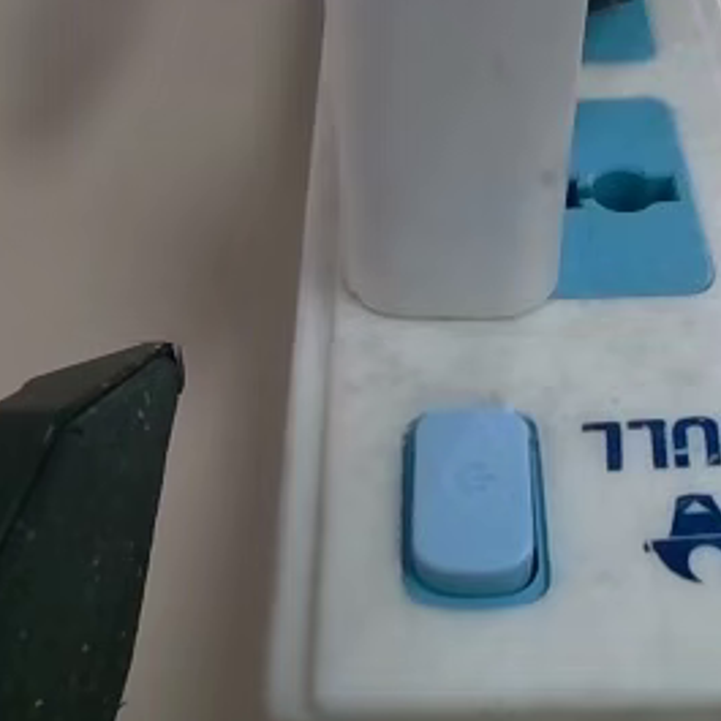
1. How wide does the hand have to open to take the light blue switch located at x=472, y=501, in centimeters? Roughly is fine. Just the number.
1
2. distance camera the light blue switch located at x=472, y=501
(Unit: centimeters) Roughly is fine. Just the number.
9
